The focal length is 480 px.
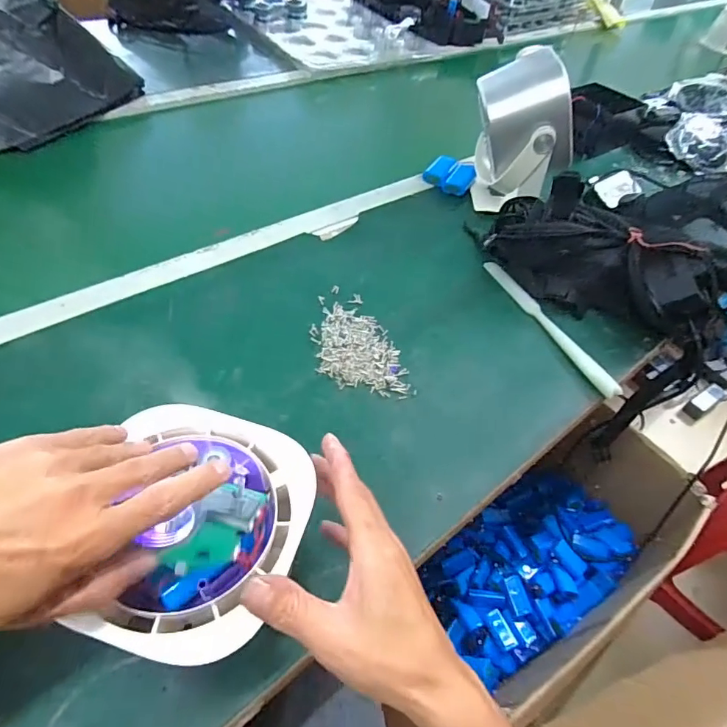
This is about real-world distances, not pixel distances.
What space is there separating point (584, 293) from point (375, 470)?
341 mm

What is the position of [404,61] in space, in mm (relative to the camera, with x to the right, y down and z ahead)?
(91, -672, 1071)

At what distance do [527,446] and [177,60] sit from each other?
1127 millimetres

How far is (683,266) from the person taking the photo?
518mm

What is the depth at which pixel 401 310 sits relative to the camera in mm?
557

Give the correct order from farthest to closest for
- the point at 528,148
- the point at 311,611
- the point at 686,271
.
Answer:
the point at 528,148 > the point at 686,271 > the point at 311,611

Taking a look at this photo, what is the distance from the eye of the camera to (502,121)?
62.5cm

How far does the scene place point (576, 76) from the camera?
5.189ft

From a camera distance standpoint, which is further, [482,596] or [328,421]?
[482,596]

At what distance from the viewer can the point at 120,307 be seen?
50.8 cm

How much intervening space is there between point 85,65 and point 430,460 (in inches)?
33.46

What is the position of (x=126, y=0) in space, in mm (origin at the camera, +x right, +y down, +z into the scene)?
(-518, -795, 1054)

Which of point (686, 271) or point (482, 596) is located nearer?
point (686, 271)

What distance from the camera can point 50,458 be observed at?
217 mm

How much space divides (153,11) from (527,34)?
3.224 feet

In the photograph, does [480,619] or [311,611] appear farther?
[480,619]

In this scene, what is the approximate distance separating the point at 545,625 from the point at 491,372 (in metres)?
0.598

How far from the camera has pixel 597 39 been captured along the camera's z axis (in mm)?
1478

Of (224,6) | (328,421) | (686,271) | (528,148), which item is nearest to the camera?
(328,421)

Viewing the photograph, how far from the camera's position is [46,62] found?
0.751 m

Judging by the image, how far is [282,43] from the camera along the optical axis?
1.067 metres

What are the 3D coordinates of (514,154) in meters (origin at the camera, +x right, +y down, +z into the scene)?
(0.204, -0.282, 0.649)

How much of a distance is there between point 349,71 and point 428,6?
1.325 feet
